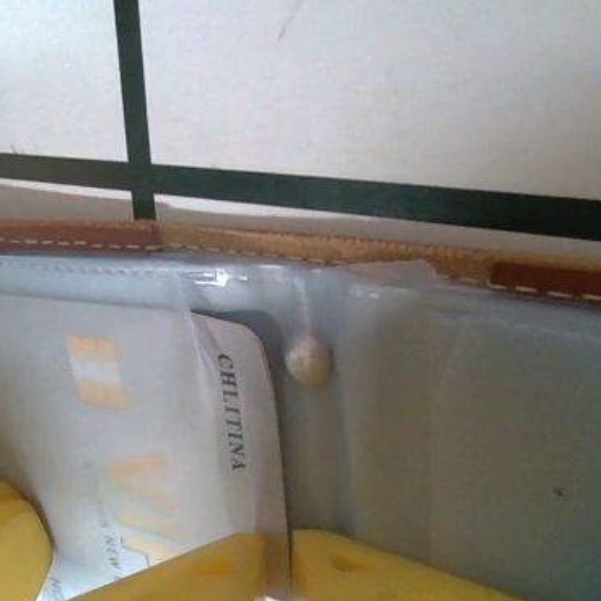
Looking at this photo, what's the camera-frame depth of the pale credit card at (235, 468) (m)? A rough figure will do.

0.09 m

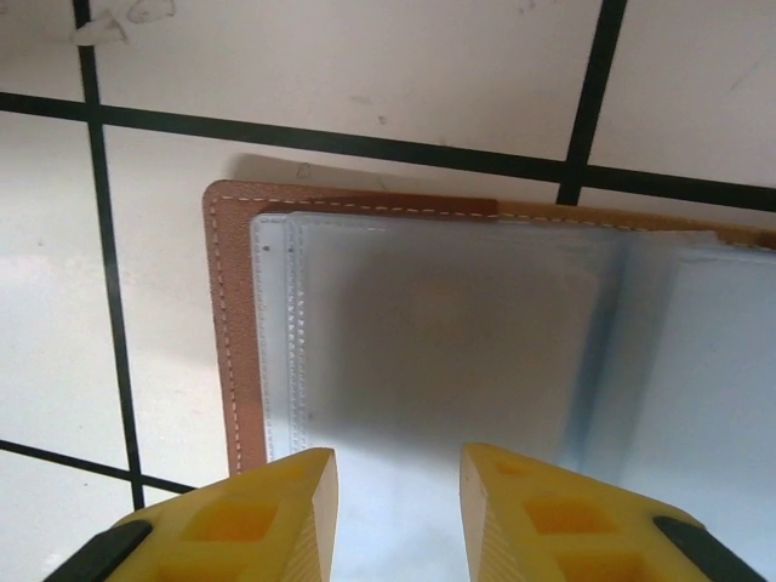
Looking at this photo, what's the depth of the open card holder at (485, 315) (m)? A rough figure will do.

0.10 m

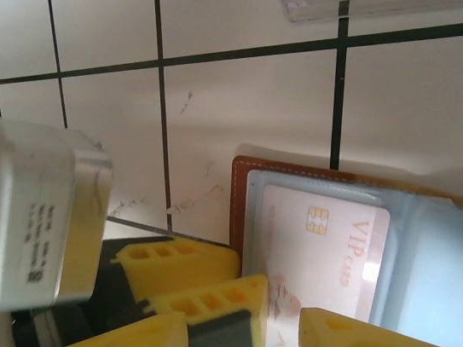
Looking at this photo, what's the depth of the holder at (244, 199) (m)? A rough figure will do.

0.17 m

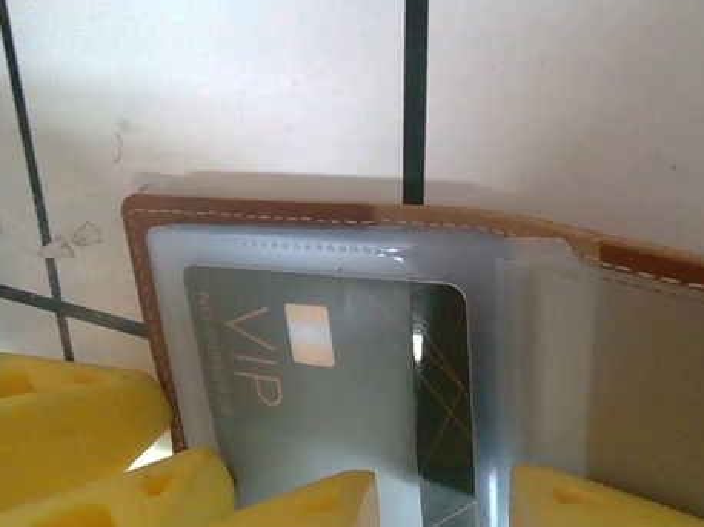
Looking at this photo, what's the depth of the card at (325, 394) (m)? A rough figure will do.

0.11 m

